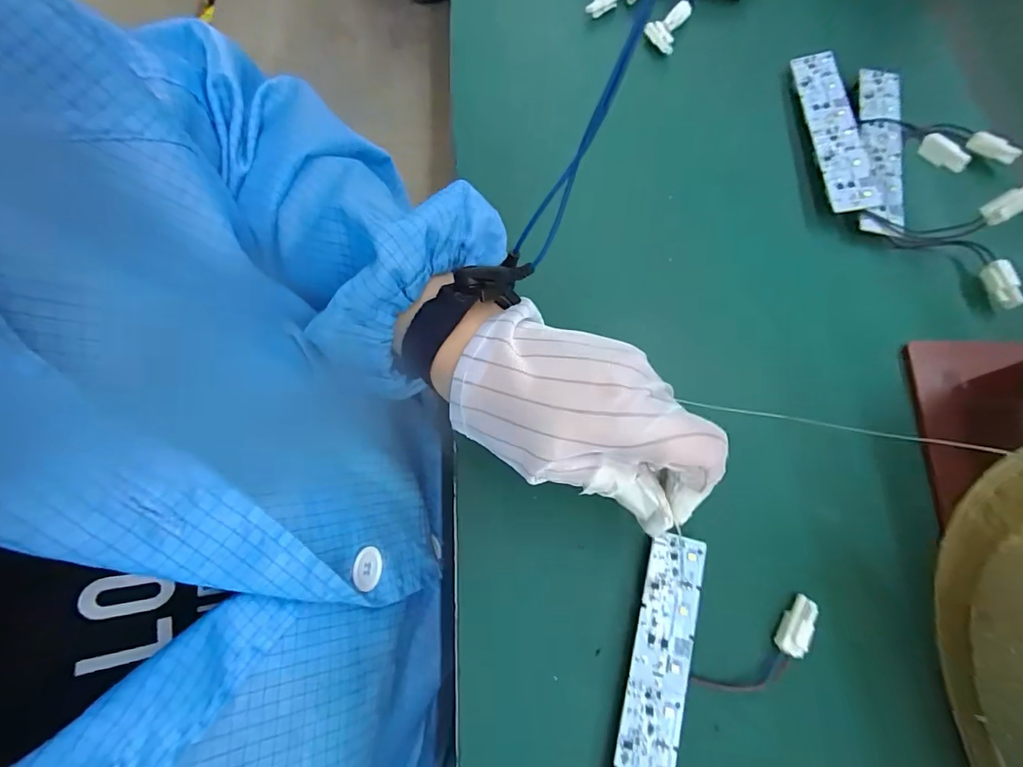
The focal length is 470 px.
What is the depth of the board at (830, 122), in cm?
29.8
